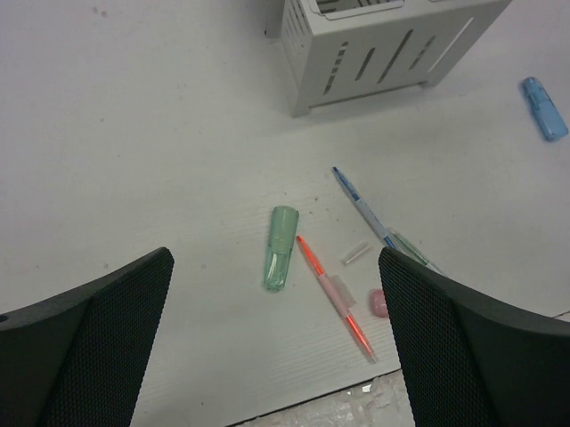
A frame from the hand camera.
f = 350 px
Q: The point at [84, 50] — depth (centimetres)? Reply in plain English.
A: The camera is separated from the point at [84, 50] by 38.0 cm.
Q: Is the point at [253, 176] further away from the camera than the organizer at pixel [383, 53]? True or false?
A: True
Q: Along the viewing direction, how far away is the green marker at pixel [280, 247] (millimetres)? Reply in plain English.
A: The distance between the lens and the green marker at pixel [280, 247] is 343 mm.
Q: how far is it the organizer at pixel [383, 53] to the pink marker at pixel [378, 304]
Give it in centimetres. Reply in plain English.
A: The real-world distance between the organizer at pixel [383, 53] and the pink marker at pixel [378, 304] is approximately 24.1 cm.
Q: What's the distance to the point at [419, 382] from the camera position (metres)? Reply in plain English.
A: In this image, the depth of the point at [419, 382] is roughly 0.108 m.
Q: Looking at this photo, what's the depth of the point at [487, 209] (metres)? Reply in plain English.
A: The point at [487, 209] has a depth from the camera of 0.393 m.
